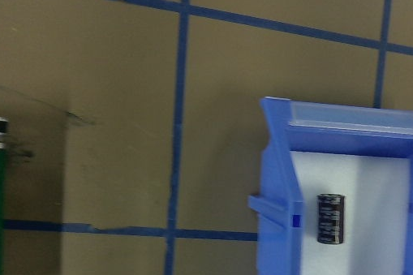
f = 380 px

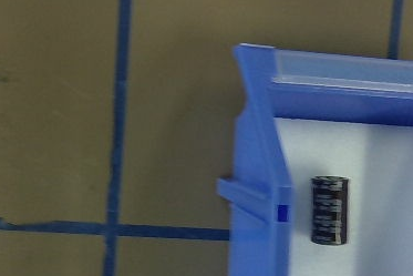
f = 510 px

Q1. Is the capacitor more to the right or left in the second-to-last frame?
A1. right

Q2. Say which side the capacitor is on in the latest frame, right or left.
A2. right

